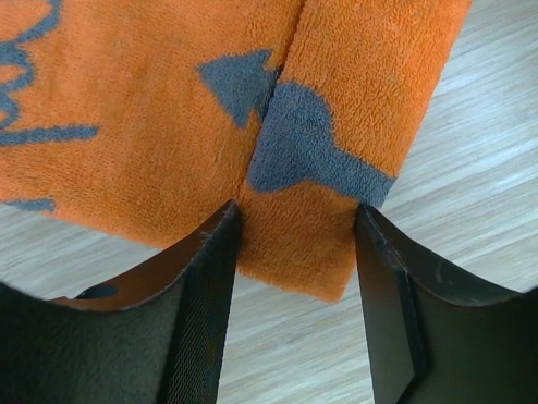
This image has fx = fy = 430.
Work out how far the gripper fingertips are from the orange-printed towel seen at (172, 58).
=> That's about 6.8 centimeters.
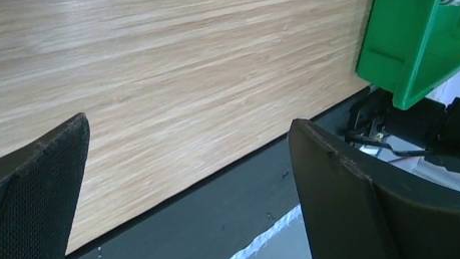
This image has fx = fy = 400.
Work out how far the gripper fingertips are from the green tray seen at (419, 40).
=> That's about 29.6 centimeters.
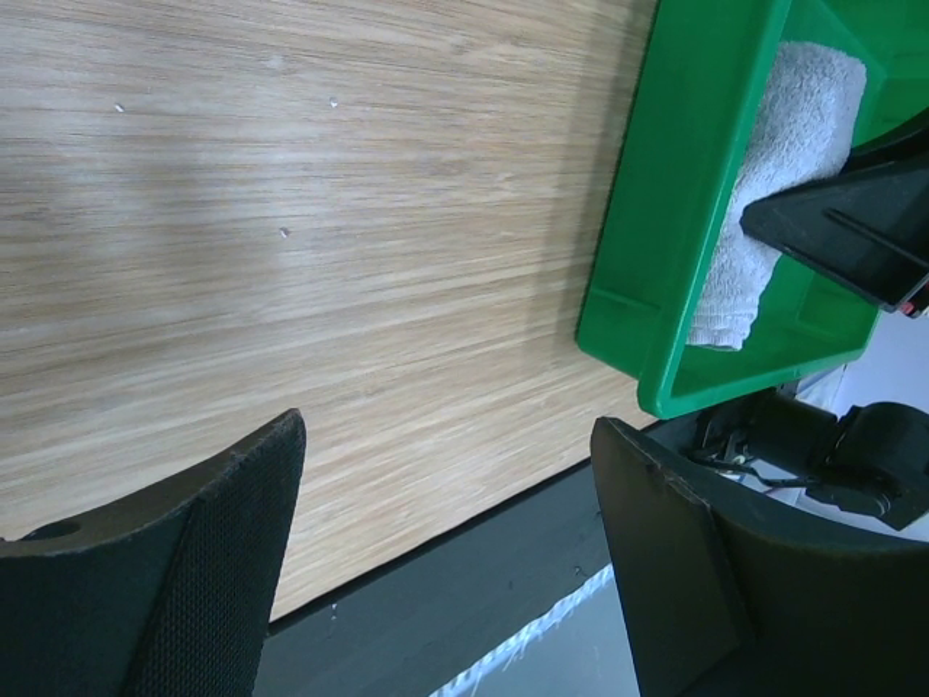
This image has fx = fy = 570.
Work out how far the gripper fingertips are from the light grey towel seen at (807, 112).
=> That's about 21.3 centimeters.
